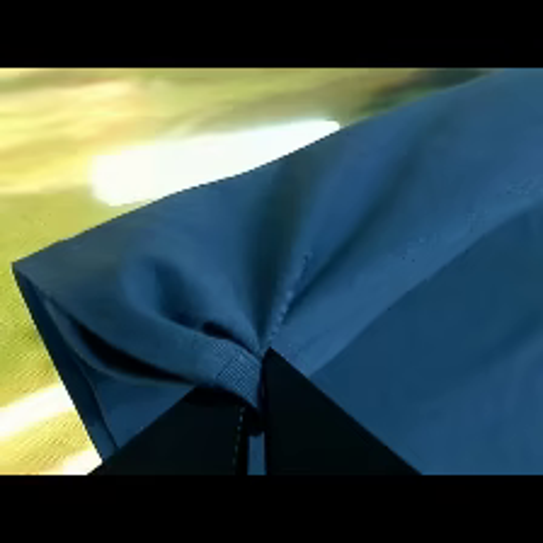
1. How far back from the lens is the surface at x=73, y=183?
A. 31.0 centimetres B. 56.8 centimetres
A
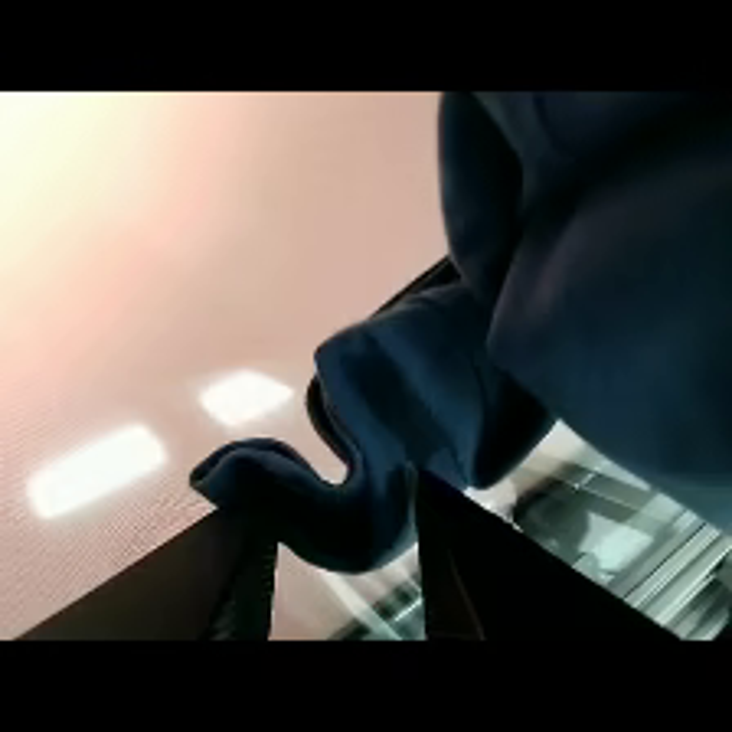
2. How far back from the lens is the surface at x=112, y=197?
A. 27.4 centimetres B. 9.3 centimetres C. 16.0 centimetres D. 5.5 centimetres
C
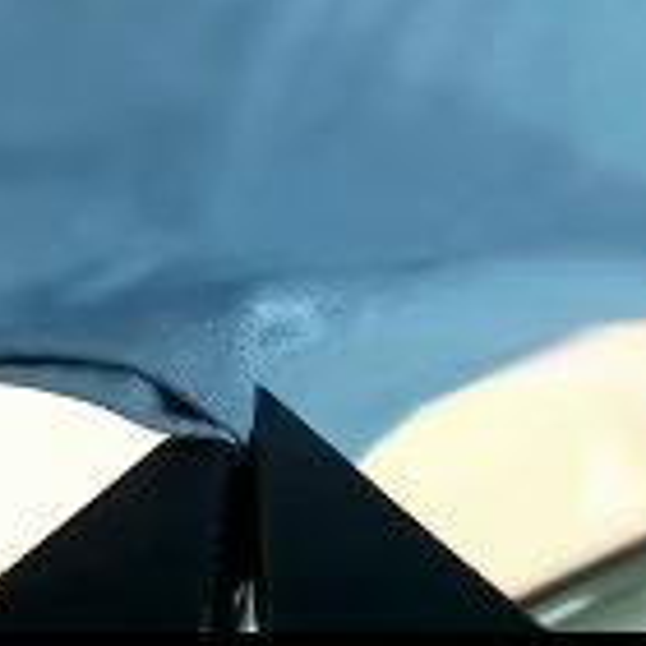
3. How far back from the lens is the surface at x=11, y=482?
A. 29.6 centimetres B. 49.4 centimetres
A
